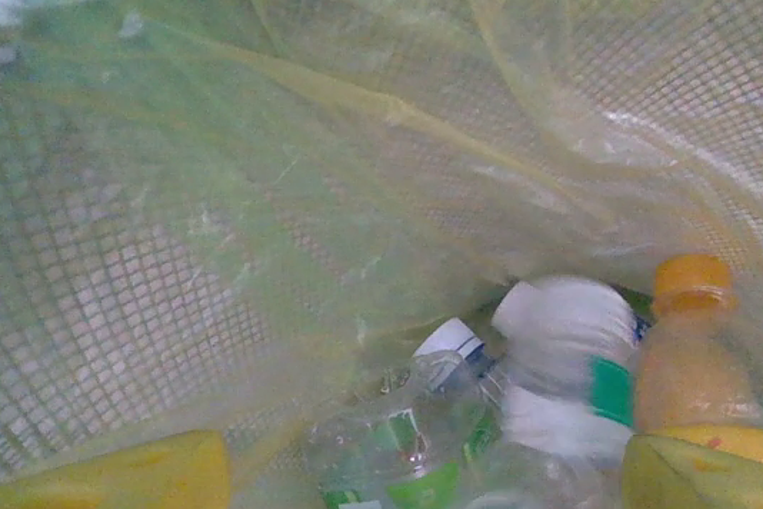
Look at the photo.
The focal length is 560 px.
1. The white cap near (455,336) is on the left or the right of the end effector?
Right
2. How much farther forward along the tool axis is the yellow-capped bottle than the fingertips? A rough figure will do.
About 95 mm
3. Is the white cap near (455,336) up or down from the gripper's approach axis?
Down
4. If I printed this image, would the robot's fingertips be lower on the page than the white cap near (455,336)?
Yes
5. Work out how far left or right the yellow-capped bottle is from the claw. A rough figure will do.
Right by 100 mm
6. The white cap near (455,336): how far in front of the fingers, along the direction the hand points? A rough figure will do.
About 120 mm
